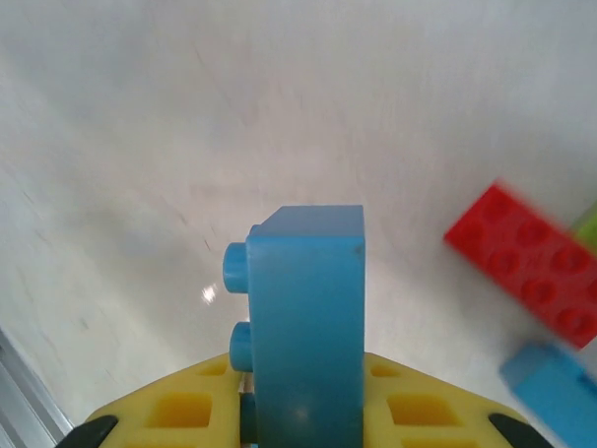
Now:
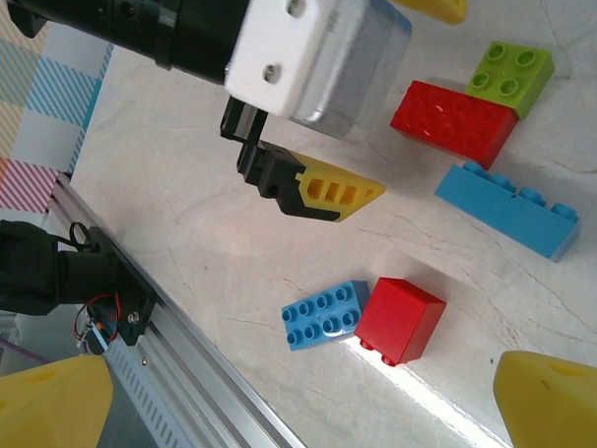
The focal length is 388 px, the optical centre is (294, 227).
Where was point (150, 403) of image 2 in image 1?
out of view
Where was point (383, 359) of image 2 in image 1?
out of view
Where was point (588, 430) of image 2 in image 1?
on the gripper
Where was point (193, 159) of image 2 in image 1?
[79, 142]
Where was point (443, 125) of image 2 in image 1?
[529, 277]
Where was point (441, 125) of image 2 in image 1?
[525, 276]
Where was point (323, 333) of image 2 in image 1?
out of view
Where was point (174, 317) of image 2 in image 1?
[21, 380]
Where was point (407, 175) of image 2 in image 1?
[436, 306]
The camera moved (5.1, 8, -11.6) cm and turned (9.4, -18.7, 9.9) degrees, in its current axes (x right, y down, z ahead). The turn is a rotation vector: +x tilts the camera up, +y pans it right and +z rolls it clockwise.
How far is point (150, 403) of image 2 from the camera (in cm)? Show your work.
Match in image 1: out of view, so can't triangulate
Depth ~ 40.5 cm
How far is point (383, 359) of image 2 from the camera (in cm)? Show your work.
Match in image 1: out of view, so can't triangulate
Depth ~ 22.0 cm
